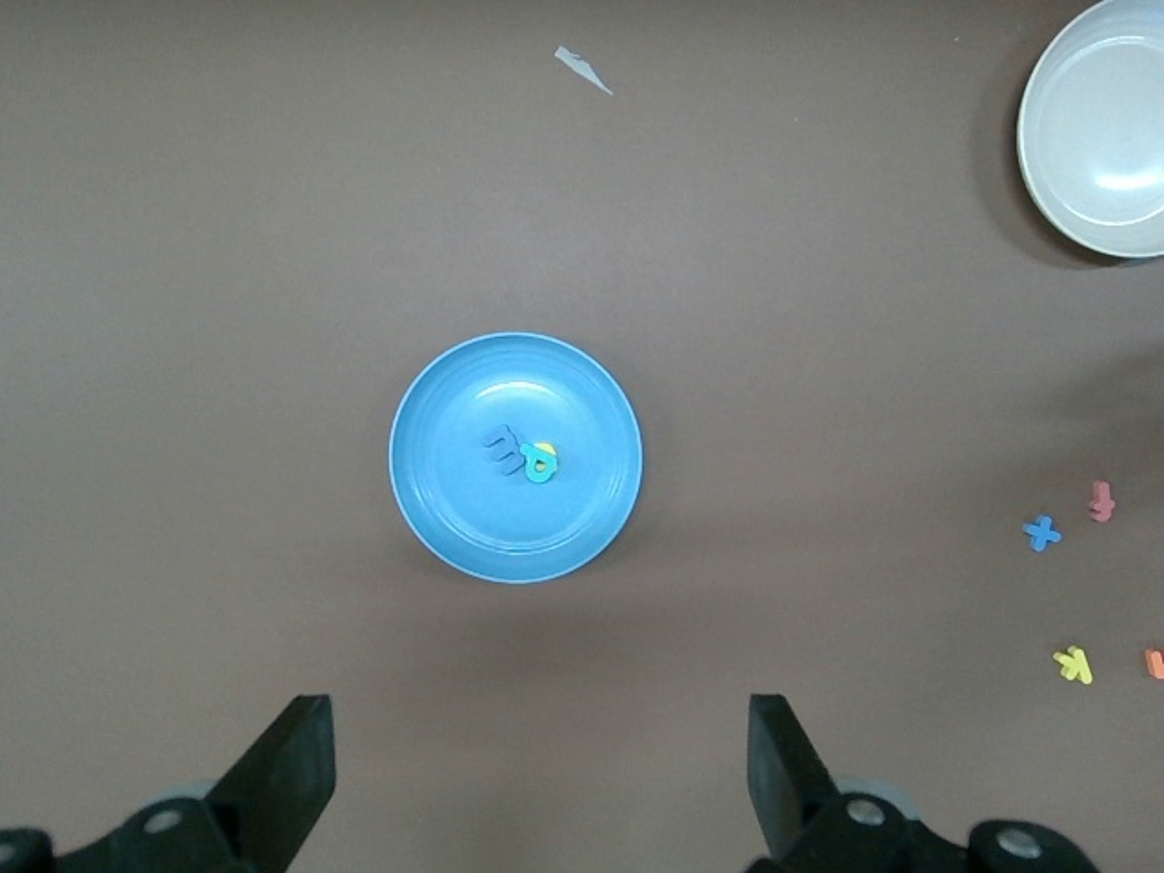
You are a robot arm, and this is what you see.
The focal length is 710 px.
Looking at the picture, what's the actual width of the blue plate @ (439, 528)? Roughly is fine. -> About 198 millimeters.
